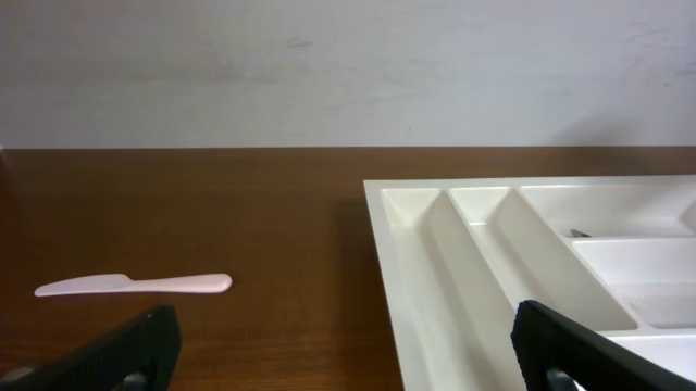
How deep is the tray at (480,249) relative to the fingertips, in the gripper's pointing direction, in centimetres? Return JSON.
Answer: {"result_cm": 19.3}
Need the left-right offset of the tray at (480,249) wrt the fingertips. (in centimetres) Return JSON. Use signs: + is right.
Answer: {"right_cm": 11.8}
